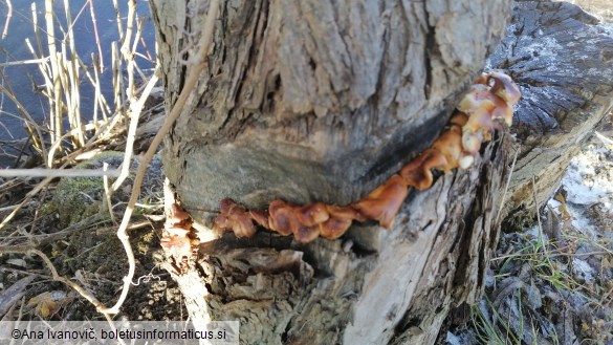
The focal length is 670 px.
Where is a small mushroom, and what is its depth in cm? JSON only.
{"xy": [384, 201], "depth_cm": 76.8}
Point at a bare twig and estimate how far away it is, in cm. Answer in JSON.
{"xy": [133, 130], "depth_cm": 83.8}
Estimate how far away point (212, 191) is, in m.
0.886
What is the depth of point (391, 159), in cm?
78.2
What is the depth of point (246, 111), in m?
0.766
